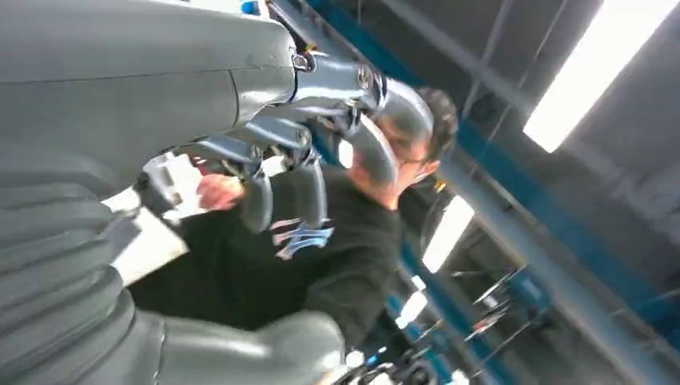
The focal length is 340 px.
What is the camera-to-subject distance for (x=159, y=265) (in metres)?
0.69

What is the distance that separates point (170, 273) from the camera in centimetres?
68.9

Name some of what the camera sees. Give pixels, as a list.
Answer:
- dark shirt [321,241]

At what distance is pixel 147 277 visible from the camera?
69.6 cm

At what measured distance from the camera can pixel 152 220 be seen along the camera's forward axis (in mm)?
602
